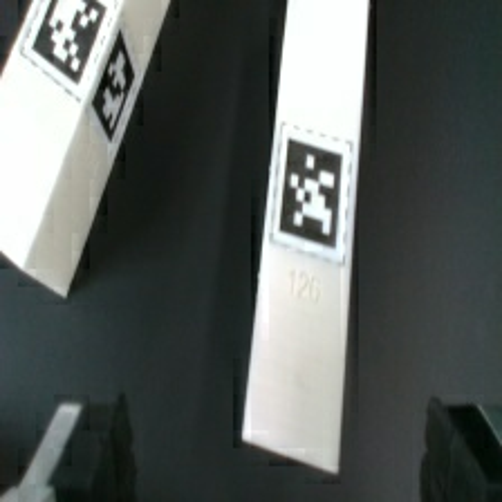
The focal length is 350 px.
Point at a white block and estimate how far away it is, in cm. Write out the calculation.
Location: (296, 370)
Opposite edges: (265, 231), (352, 236)
Size in pixels = sqrt((352 - 265)**2 + (236 - 231)**2) = 87 px
Actual size ~ 3.0 cm
Depth = focal length * actual size / size in pixels = 350 * 3.0 / 87 = 12.1 cm
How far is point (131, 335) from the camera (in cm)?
14.4
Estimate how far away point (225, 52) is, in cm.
16.5
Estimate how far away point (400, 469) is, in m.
0.14
